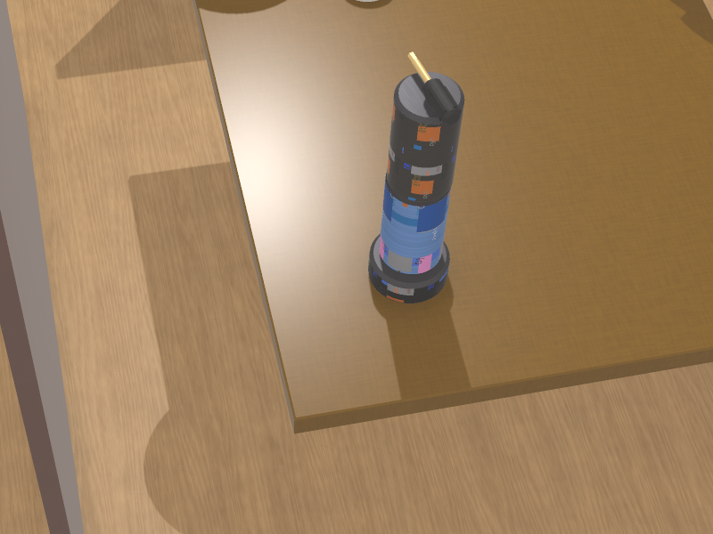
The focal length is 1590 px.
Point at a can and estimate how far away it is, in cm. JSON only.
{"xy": [412, 232], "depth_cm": 159.3}
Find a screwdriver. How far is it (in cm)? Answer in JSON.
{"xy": [437, 95], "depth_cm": 144.8}
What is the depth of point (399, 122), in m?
1.479
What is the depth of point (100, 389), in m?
2.318
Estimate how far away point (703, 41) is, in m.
1.930
